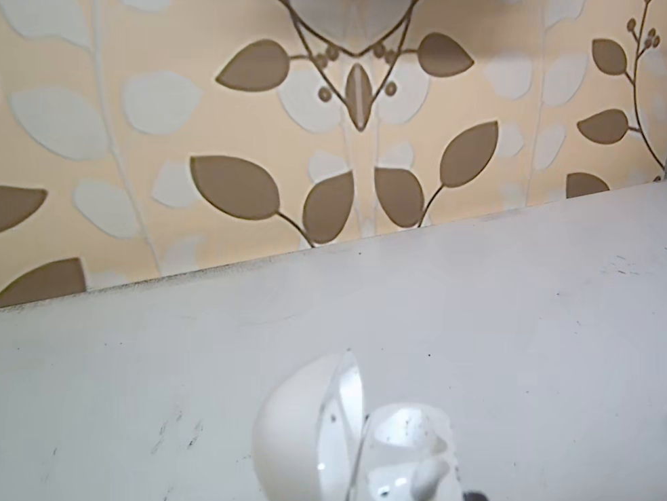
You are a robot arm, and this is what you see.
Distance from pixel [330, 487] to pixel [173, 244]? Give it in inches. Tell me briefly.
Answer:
Straight-line distance, pixel [173, 244] to pixel [330, 487]: 22.5in.
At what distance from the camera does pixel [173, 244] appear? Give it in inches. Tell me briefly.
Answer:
Relative to the camera, pixel [173, 244] sits at a depth of 24.1in.
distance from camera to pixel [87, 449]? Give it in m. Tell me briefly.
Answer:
Seen from the camera, pixel [87, 449] lies at a depth of 0.360m.
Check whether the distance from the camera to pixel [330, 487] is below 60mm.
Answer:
No
